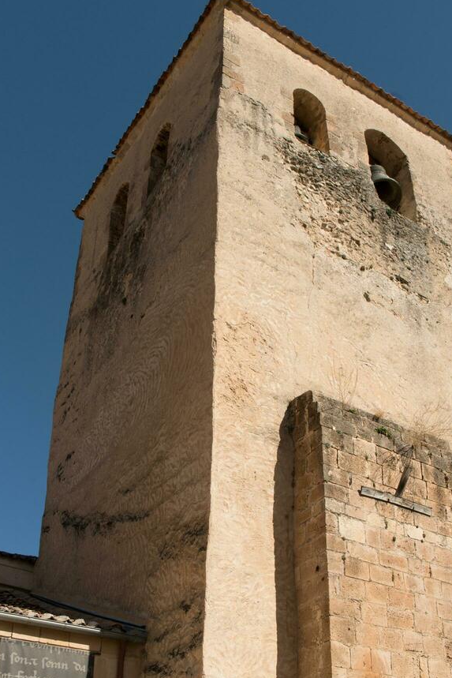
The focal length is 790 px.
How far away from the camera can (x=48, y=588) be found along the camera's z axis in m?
9.06

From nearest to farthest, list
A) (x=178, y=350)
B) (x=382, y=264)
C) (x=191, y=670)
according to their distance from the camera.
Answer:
(x=191, y=670) < (x=178, y=350) < (x=382, y=264)

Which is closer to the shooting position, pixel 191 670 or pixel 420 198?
pixel 191 670

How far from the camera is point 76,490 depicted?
9069 mm

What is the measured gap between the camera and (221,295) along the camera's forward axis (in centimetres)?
730

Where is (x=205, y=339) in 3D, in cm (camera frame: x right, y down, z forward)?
(-19, 1, 712)

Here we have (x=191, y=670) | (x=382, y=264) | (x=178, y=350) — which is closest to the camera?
(x=191, y=670)

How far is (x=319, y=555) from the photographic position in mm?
6174

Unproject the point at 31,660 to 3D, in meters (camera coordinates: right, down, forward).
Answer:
(-1.52, 2.51, 6.13)

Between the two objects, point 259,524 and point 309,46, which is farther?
point 309,46

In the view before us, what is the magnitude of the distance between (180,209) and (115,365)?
1.95 m

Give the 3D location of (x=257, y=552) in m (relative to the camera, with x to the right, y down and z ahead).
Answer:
(0.25, 1.71, 6.28)

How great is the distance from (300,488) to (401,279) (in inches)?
140

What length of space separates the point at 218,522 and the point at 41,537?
4.35m

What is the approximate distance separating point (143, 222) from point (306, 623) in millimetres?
5583

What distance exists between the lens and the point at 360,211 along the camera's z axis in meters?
9.45

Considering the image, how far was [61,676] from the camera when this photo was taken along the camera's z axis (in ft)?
20.2

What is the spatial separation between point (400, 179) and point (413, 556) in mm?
6011

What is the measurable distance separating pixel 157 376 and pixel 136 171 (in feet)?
13.8

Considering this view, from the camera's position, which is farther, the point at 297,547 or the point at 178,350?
the point at 178,350

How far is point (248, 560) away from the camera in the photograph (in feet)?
20.3

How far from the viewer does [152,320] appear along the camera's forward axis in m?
8.54

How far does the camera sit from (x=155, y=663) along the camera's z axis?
6.25 m
